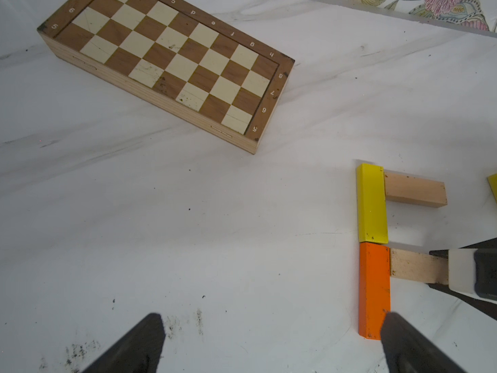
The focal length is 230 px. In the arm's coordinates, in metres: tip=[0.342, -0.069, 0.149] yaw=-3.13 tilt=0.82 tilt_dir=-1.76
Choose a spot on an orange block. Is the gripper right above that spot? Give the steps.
Orange block: at (373, 252)
Going straight down, the gripper lands at: (245, 300)
Gap right in the image ~ 0.137 m
Gap up in the image ~ 0.043 m
Image right, in the arm's axes = (cos(yaw), sin(yaw)) = (cos(-3.13), sin(-3.13)) = (-1.000, -0.012)
Image up, in the arm's axes = (-sin(yaw), cos(yaw)) = (0.012, -1.000)
Move = gap right * image right + gap up * image up = 0.137 * (-1.000, -0.012) + 0.043 * (0.012, -1.000) = (-0.136, -0.045) m
Target = tip + move = (0.342, -0.069) + (-0.136, -0.045) = (0.206, -0.114) m
Distance to move = sqrt((-0.136)**2 + (-0.045)**2) = 0.143 m
Lined up (within 0.02 m)? 0.143 >= 0.02, so no
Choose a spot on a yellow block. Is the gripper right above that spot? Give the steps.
Yellow block: at (370, 189)
Going straight down, the gripper lands at: (245, 300)
Gap right in the image ~ 0.142 m
Gap up in the image ~ 0.112 m
Image right, in the arm's axes = (cos(yaw), sin(yaw)) = (cos(-3.13), sin(-3.13)) = (-1.000, -0.012)
Image up, in the arm's axes = (-sin(yaw), cos(yaw)) = (0.012, -1.000)
Move = gap right * image right + gap up * image up = 0.142 * (-1.000, -0.012) + 0.112 * (0.012, -1.000) = (-0.141, -0.114) m
Target = tip + move = (0.342, -0.069) + (-0.141, -0.114) = (0.201, -0.183) m
Distance to move = sqrt((-0.141)**2 + (-0.114)**2) = 0.181 m
Lined up (within 0.02 m)? 0.181 >= 0.02, so no
